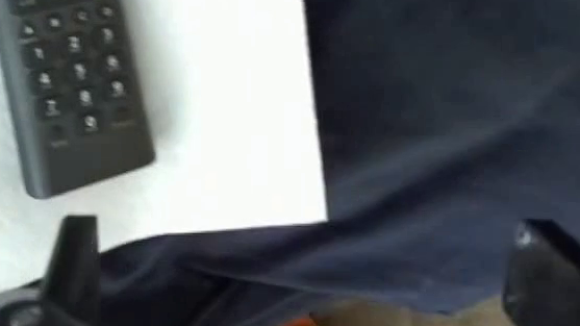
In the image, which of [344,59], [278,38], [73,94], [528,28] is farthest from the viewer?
[528,28]

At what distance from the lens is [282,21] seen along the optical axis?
27.8 centimetres

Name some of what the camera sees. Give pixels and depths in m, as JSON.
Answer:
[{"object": "remote", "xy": [47, 21], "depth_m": 0.244}]

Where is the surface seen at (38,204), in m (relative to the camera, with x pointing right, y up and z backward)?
(-0.092, -0.015, -0.271)

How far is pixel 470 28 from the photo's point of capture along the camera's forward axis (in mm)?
340

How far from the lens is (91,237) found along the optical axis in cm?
14.1

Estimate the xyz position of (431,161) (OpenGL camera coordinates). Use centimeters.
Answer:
(6.5, 0.1, -38.1)

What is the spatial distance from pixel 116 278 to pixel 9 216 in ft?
0.286

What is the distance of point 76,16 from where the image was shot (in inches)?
9.82

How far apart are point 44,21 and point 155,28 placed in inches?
1.60

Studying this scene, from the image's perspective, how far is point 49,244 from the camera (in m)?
0.277

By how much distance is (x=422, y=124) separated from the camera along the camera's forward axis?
0.353m

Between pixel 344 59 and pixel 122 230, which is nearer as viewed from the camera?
pixel 122 230

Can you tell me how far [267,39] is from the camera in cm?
27.9

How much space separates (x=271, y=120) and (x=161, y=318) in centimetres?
14.3

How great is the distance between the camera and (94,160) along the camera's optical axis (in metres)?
0.262

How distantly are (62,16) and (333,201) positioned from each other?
0.568 ft

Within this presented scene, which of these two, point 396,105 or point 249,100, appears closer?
point 249,100
